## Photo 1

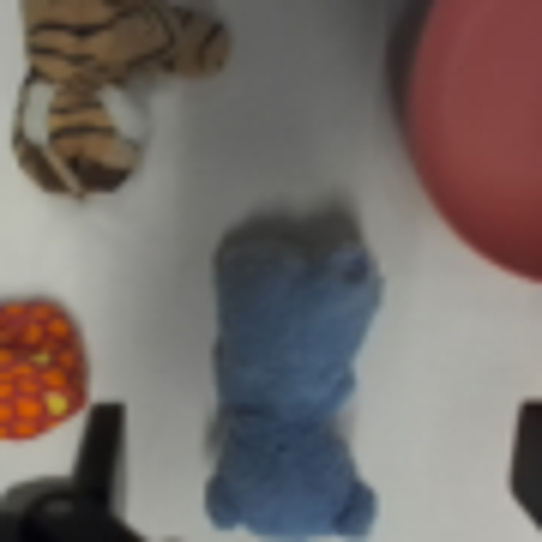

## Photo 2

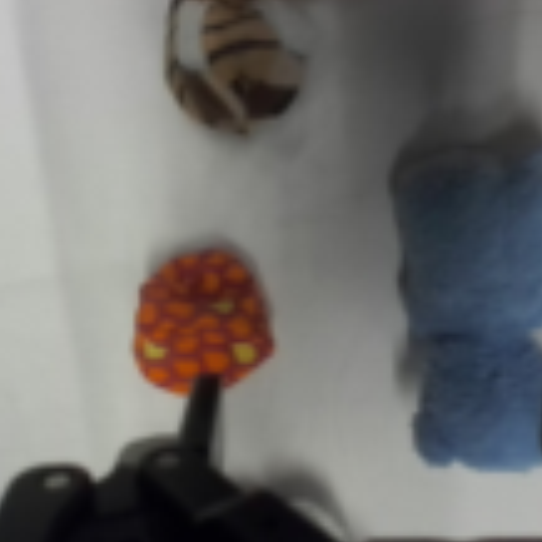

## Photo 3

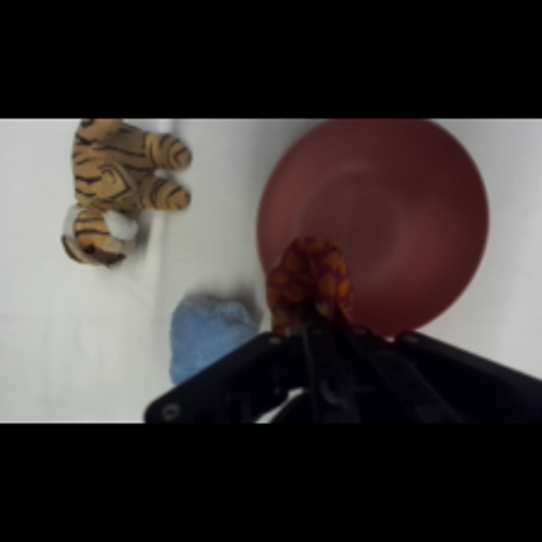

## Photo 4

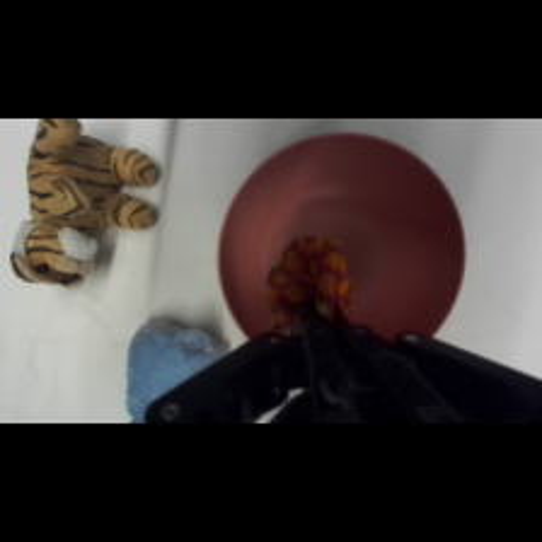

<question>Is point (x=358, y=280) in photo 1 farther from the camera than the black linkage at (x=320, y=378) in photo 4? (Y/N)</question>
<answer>Y</answer>
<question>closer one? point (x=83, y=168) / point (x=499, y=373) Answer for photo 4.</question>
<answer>point (x=499, y=373)</answer>
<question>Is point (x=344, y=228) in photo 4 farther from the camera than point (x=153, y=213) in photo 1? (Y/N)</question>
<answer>N</answer>
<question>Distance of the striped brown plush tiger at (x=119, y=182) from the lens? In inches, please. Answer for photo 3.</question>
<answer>about 8.4 inches</answer>
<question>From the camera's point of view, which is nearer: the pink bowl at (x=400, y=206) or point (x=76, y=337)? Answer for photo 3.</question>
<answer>the pink bowl at (x=400, y=206)</answer>
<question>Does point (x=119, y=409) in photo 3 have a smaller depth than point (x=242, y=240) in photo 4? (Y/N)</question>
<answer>N</answer>
